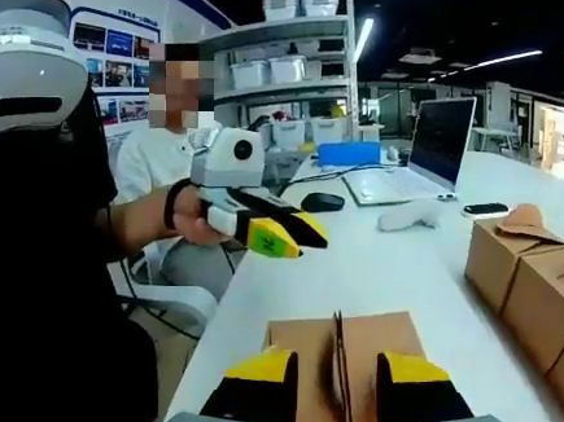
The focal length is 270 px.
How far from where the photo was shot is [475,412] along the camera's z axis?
12.7 centimetres

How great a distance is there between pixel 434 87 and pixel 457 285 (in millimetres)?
6063

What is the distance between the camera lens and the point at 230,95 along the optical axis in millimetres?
2177

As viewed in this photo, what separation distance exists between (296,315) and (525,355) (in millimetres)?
252

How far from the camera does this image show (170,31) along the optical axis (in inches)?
74.31

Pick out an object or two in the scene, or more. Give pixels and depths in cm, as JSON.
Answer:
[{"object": "mouse", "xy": [322, 201], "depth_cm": 60.5}, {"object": "laptop", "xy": [440, 140], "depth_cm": 64.3}, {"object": "small brown paper box", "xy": [344, 399], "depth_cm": 10.3}, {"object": "white controller", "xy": [411, 218], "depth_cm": 45.4}, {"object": "phone", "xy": [486, 209], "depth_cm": 46.9}]

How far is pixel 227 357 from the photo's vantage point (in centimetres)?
24.2

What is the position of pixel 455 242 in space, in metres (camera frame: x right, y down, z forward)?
(0.283, 0.051, 0.382)

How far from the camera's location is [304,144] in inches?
86.24

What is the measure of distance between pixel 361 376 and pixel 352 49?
7.154 feet

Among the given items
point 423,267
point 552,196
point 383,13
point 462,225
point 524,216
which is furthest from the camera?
point 383,13

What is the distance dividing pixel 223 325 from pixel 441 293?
0.859 ft

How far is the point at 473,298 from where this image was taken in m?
0.252

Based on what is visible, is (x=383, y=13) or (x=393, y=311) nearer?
(x=393, y=311)

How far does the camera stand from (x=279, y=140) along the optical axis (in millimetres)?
2250

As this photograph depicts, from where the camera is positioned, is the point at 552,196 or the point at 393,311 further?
the point at 552,196

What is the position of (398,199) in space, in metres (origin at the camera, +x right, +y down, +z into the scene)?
(0.262, -0.027, 0.580)

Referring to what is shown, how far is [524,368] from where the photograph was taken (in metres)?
0.141
